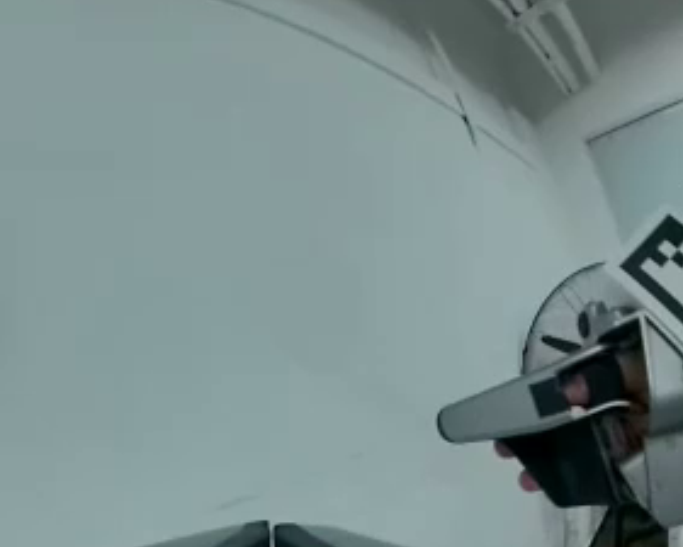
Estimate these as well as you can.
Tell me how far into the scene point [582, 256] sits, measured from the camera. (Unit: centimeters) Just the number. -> 247.5
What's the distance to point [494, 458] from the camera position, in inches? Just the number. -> 38.5
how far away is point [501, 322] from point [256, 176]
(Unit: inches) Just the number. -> 37.5
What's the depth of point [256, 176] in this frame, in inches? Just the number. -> 27.9
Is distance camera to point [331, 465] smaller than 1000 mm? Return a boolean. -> true
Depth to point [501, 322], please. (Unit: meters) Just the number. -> 1.235
